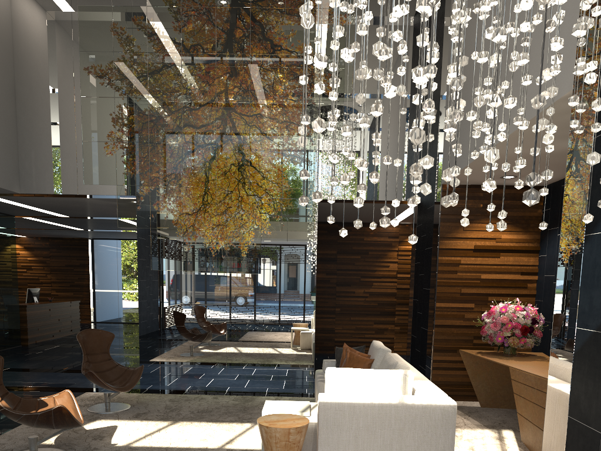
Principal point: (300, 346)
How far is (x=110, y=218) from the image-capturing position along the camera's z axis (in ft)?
35.9

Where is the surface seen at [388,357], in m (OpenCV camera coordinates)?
(0.85, 0.10, 4.93)

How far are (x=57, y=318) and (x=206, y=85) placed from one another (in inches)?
323

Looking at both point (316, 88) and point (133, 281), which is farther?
point (133, 281)

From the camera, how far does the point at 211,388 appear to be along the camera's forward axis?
7252 mm

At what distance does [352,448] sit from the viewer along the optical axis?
3.80 meters

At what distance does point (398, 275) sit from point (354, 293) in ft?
3.34

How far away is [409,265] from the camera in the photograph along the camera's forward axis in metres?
10.8

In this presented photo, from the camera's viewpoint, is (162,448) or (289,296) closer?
(162,448)

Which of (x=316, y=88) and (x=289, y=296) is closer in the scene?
(x=316, y=88)

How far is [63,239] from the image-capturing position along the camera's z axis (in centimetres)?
1658

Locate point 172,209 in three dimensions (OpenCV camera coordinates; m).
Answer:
(-1.75, -1.88, 6.92)

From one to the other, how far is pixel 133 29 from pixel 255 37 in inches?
63.2

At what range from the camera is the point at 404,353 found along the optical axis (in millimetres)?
11005

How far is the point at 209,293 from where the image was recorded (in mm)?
7976

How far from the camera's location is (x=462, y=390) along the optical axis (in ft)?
22.0

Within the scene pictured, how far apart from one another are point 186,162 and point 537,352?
17.2ft

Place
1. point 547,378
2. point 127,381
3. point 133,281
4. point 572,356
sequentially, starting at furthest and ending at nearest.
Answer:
1. point 133,281
2. point 127,381
3. point 547,378
4. point 572,356

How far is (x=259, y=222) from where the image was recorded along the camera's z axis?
692cm

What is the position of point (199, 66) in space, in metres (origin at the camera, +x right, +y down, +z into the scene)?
(-1.33, -3.70, 6.68)

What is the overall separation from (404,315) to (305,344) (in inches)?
142

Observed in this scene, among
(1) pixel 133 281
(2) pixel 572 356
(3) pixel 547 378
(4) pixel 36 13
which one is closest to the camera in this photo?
(2) pixel 572 356

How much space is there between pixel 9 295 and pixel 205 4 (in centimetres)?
719
